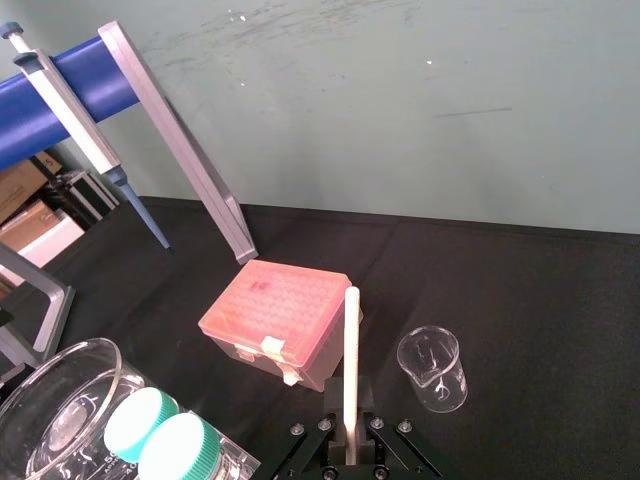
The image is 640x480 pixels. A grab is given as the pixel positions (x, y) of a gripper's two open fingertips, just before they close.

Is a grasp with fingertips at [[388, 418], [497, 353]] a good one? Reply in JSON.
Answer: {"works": true}

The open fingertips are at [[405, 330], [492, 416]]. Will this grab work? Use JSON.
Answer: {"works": true}

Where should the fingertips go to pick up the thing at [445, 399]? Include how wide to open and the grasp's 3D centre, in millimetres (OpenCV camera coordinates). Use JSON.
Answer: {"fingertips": [[393, 387], [480, 360]], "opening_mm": 61, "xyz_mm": [76, 87, 267]}

